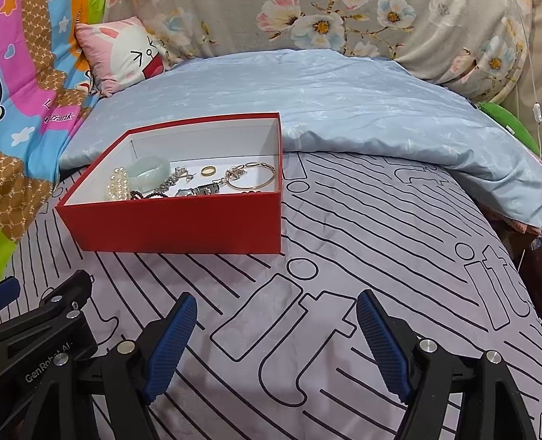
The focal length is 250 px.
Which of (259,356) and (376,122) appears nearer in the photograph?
(259,356)

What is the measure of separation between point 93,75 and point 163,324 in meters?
0.989

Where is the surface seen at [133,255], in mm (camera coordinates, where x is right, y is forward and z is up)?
(-137, 221, -34)

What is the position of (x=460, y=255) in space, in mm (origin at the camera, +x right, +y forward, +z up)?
(193, 202, -34)

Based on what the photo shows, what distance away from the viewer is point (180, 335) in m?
0.087

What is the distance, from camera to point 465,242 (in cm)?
21.5

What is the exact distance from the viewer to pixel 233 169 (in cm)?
31.9

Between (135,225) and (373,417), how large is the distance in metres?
0.237

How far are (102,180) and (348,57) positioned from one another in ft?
3.497

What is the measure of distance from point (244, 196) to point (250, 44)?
102.1 centimetres

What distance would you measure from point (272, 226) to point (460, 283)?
0.182 metres

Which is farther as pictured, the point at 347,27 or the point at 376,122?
the point at 347,27

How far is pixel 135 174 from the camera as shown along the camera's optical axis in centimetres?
33.0

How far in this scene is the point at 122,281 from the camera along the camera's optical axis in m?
0.199

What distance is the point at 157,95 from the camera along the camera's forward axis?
0.552 metres

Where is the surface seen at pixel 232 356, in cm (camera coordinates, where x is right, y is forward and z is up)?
(-2.7, 15.4, -9.4)

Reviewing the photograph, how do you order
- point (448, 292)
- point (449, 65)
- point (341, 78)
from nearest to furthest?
1. point (448, 292)
2. point (341, 78)
3. point (449, 65)

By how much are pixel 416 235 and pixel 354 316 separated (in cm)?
11.8

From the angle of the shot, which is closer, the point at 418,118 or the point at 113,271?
the point at 113,271

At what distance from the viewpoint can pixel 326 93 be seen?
501 millimetres

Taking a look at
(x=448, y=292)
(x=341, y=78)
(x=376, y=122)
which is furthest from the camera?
(x=341, y=78)

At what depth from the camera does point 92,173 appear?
24.8cm

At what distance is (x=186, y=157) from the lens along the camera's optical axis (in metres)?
0.351
